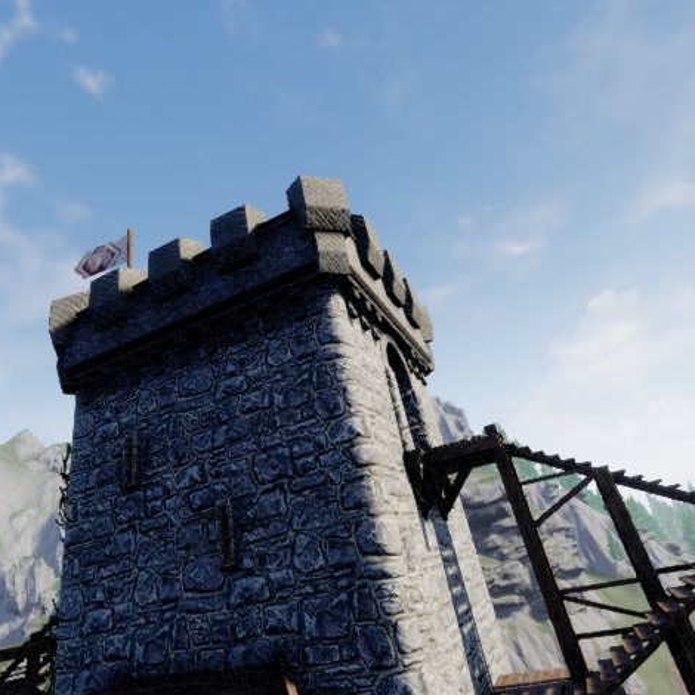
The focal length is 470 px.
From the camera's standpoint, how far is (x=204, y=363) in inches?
544

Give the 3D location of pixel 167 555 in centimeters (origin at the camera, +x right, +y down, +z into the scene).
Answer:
(-463, 528, 1232)

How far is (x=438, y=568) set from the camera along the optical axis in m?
13.0

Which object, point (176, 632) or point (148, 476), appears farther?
point (148, 476)

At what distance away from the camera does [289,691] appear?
32.3 feet

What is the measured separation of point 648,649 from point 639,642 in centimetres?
68

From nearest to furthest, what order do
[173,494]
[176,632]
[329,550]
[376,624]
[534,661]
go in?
[376,624], [329,550], [176,632], [173,494], [534,661]

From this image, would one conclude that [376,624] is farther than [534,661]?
No

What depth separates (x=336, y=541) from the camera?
1078cm

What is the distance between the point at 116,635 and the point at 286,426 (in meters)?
6.73

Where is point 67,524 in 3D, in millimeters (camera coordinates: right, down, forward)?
(-8358, 5226, 14028)

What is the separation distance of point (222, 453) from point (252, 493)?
1417mm

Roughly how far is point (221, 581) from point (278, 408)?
165 inches

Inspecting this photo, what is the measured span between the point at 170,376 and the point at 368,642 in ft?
28.5

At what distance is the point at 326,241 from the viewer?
12.9 m

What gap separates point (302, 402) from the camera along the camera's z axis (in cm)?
1215

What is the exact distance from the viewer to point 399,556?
34.8 feet

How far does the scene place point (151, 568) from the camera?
40.6 feet

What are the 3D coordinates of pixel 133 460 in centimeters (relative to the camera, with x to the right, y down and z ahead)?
(-614, 322, 1347)

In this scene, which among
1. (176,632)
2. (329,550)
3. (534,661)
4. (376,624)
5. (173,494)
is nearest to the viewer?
(376,624)

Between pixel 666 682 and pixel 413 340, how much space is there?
9409 cm

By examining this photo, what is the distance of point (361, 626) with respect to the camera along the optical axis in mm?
10088

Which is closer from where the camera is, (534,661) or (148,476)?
(148,476)
